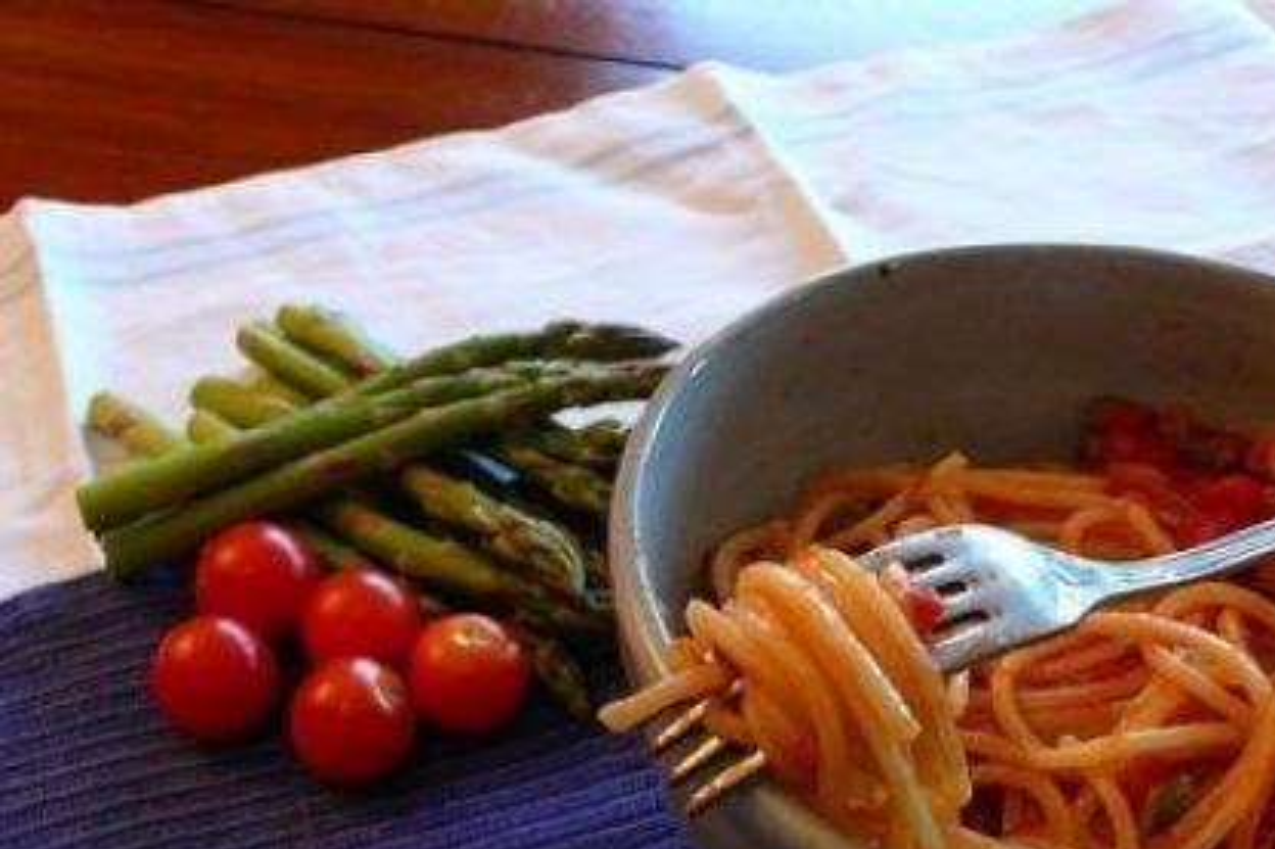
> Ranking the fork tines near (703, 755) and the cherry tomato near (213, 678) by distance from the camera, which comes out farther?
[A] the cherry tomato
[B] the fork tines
[A]
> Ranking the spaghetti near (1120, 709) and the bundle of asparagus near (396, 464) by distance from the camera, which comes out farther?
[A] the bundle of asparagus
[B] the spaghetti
[A]
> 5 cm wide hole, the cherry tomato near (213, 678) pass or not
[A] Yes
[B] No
[A]
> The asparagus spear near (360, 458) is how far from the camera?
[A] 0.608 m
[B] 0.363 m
[A]
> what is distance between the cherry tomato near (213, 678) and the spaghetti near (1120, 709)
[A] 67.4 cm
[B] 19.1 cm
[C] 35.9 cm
[B]
